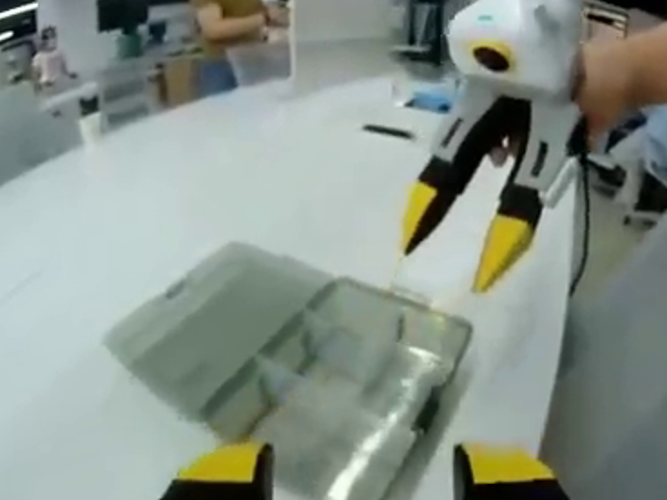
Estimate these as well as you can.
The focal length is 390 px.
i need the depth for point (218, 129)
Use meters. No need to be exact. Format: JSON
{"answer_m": 0.88}
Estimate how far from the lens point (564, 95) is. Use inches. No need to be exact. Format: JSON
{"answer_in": 7}
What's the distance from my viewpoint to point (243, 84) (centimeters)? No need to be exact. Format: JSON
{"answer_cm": 145}
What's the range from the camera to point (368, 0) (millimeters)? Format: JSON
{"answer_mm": 1354}
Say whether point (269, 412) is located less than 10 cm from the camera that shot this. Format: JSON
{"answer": false}
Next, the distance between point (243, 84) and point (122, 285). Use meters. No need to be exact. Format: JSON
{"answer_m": 1.29}
